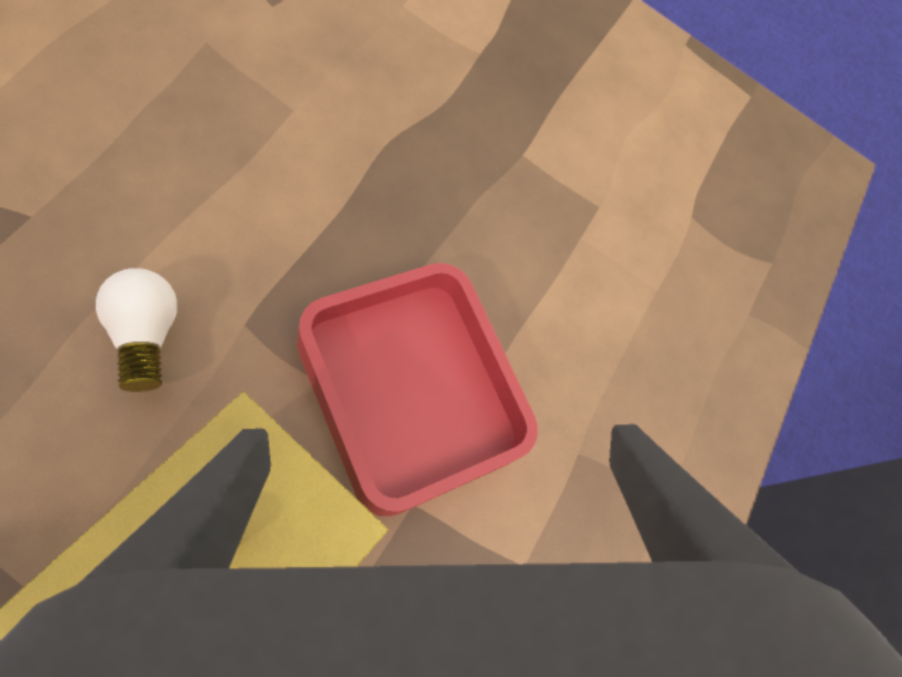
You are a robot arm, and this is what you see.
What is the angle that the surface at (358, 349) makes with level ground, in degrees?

0

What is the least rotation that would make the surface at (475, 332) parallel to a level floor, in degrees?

87

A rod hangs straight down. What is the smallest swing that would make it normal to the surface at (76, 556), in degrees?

0

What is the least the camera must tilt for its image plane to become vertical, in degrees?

65

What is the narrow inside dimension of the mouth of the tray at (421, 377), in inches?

3.0

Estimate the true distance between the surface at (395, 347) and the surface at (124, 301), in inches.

4.7

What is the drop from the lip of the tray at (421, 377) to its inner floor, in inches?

0.7

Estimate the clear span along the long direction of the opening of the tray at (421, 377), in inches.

3.6

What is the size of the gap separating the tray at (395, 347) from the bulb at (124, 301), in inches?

2.1

